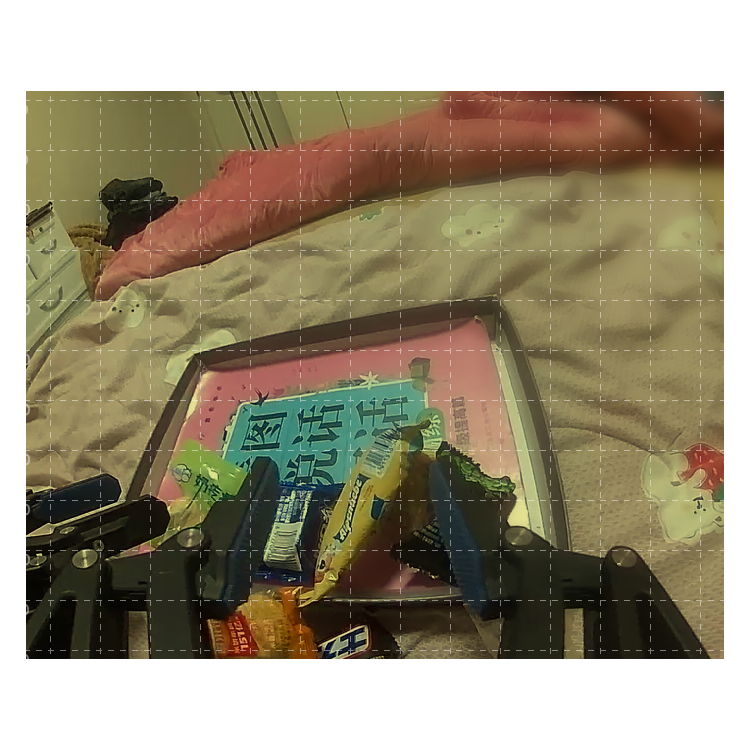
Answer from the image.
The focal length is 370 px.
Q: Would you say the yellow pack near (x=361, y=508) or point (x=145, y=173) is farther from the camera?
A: Farther: point (x=145, y=173)
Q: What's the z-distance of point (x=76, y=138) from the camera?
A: Depth: 52.7 inches.
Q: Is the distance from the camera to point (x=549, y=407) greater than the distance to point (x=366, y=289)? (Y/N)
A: N
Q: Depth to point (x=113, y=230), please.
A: Roughly 58.6 inches.
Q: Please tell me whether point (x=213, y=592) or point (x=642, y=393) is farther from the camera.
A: That's point (x=642, y=393).
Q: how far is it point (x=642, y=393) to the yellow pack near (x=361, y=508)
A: Close to 8.2 inches.
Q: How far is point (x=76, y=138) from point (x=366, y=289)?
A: Roughly 94.3 inches in a straight line.
